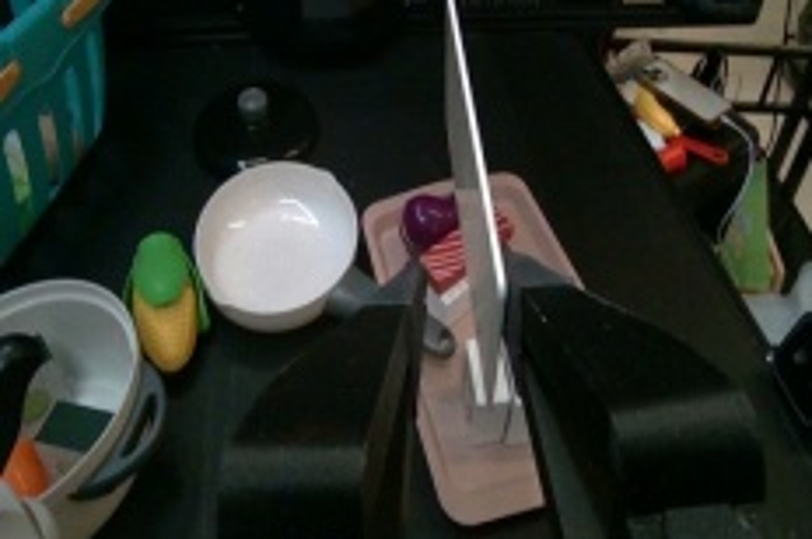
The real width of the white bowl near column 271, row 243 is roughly 113 millimeters.
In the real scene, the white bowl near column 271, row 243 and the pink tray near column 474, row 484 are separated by 206 millimeters, point to point.
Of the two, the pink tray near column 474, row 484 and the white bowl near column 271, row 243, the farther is the white bowl.
